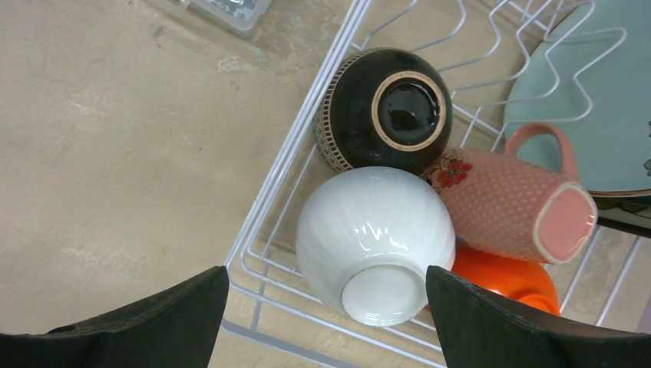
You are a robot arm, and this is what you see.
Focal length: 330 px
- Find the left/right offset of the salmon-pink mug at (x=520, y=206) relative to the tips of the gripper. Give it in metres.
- Right 0.122 m
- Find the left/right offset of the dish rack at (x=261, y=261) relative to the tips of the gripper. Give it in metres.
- Left 0.059 m
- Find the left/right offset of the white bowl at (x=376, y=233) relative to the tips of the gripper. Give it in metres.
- Right 0.030 m
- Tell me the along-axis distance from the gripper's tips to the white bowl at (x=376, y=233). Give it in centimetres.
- 4.7 cm
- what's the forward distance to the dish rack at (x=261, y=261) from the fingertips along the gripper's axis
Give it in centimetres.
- 9.4 cm
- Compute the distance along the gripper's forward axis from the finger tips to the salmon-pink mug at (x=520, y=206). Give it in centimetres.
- 6.1 cm
